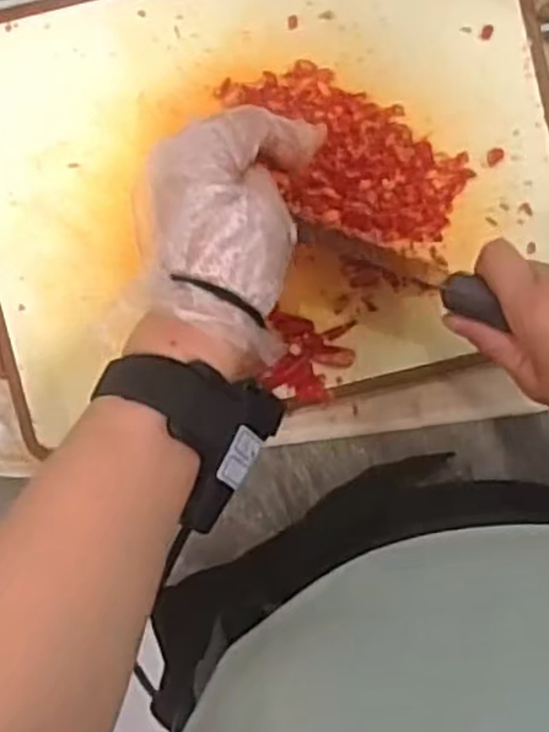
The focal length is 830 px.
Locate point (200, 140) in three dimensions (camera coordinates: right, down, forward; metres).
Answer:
(-0.034, -0.104, 0.375)

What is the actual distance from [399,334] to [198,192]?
172mm

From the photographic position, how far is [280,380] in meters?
0.482

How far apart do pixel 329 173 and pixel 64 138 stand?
0.153 metres

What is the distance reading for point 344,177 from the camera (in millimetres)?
460

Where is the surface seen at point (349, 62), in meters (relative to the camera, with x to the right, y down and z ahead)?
(0.043, -0.173, 0.460)

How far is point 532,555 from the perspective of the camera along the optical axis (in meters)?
0.318

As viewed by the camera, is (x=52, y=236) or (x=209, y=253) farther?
(x=52, y=236)

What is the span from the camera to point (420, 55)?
1.510 ft

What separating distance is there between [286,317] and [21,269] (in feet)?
0.513

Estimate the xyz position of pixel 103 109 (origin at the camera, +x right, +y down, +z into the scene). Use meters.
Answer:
(-0.098, -0.146, 0.461)

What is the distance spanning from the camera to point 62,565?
0.971ft

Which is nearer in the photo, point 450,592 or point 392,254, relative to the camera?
point 450,592

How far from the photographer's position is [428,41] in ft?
1.508

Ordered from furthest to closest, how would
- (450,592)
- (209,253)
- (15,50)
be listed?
(15,50) > (209,253) > (450,592)

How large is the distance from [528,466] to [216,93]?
290 mm

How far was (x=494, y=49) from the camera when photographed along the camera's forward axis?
462 millimetres

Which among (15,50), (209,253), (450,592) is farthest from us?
(15,50)

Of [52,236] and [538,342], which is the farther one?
[52,236]

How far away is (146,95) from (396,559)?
0.286 m

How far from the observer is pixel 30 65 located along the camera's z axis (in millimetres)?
457

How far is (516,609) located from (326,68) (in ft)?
1.039

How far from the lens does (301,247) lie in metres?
0.481
